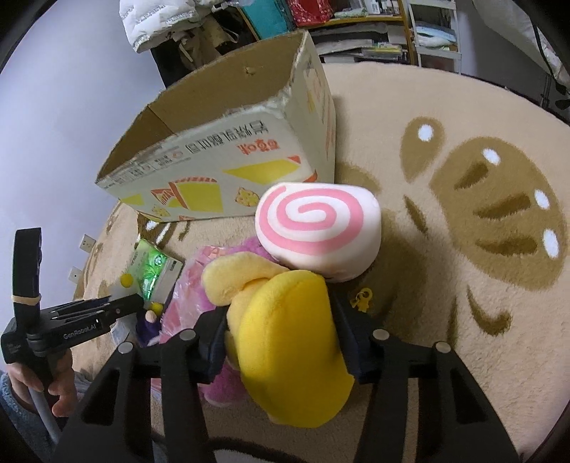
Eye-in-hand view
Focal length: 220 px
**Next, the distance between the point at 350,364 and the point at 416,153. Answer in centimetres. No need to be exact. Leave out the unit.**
19

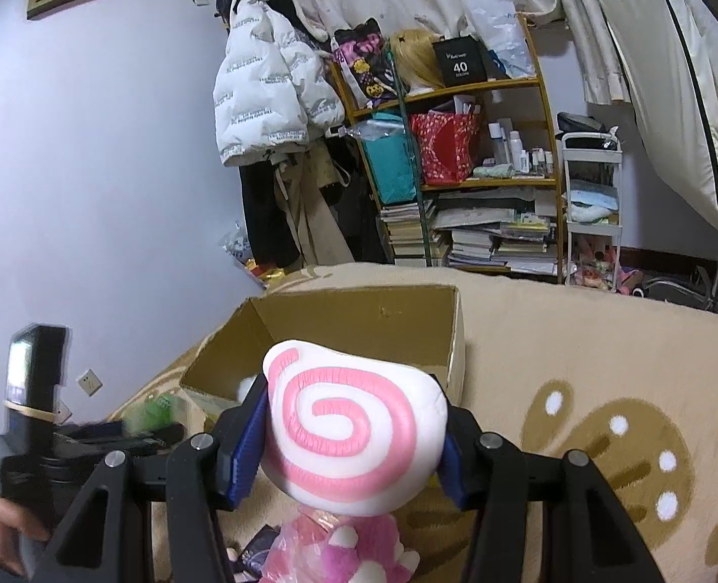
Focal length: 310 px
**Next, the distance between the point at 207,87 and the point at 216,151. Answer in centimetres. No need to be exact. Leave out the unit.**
34

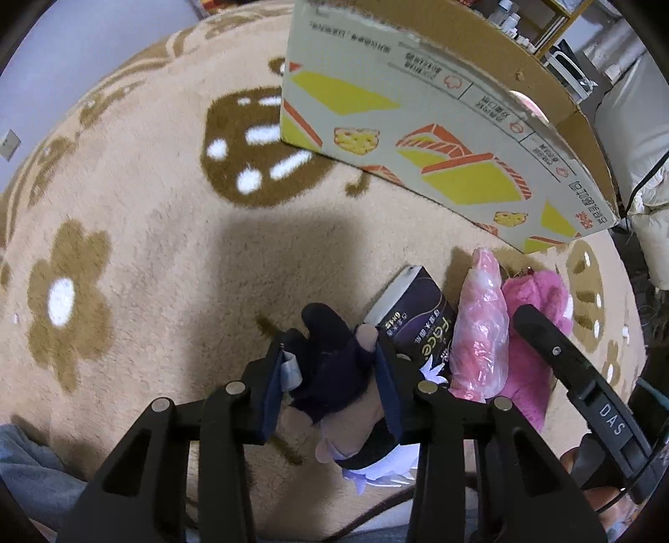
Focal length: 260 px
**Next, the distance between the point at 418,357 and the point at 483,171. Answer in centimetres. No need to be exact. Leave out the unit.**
12

